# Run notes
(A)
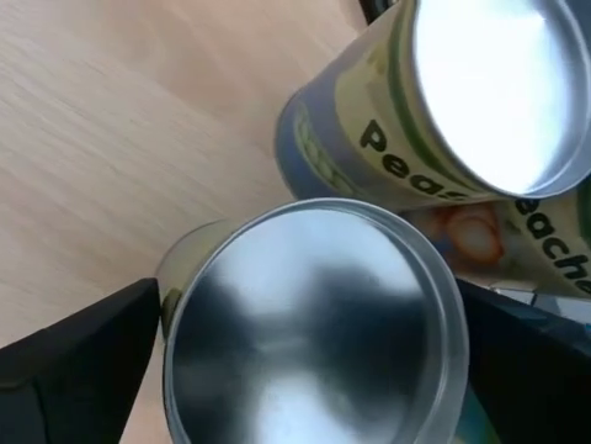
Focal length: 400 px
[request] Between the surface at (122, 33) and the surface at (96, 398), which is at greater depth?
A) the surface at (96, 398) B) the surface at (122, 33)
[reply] B
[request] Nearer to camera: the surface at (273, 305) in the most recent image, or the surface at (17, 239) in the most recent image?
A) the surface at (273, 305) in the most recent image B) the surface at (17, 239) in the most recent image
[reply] A
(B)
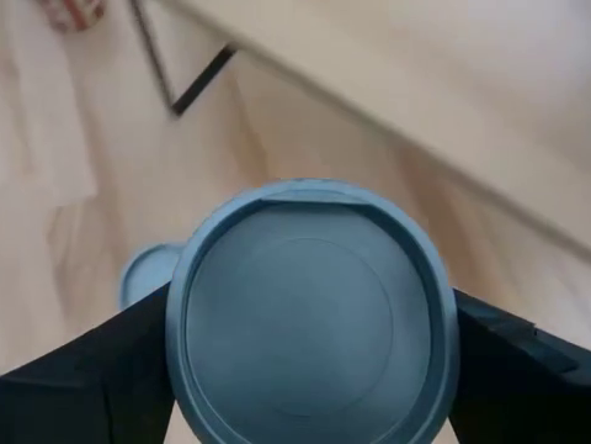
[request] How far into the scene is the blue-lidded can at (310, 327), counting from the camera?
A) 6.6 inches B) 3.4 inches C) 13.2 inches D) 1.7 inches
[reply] B
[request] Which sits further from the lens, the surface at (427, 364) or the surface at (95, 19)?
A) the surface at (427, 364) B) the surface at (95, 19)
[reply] B
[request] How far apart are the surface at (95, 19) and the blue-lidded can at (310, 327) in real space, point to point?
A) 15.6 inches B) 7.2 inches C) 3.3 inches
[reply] A
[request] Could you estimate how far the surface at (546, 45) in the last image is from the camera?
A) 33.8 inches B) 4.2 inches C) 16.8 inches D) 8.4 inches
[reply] D
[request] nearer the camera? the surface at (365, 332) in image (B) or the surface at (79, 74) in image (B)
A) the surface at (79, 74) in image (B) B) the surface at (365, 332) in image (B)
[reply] B
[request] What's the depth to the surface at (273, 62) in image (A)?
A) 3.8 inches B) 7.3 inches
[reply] B
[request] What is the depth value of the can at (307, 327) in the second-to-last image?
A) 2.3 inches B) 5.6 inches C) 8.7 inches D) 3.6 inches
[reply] D
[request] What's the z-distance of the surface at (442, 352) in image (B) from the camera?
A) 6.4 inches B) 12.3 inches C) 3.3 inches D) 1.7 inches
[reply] C
